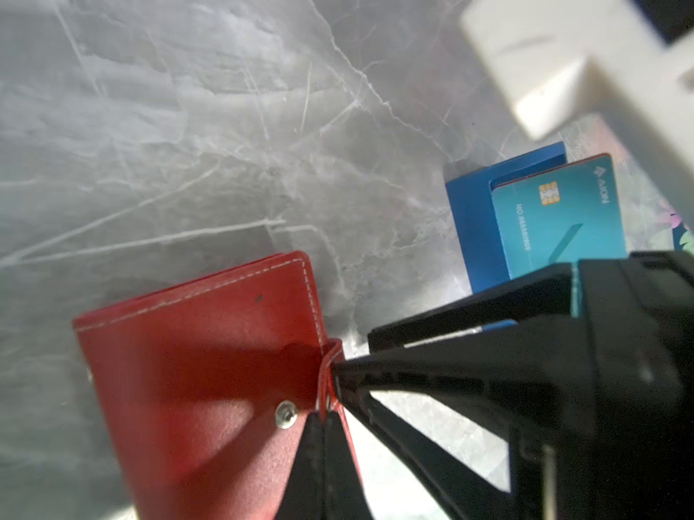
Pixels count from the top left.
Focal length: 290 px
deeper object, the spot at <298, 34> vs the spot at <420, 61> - The spot at <420, 61>.
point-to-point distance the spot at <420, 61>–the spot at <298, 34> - 3.1 inches.
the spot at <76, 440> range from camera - 3.3 inches.
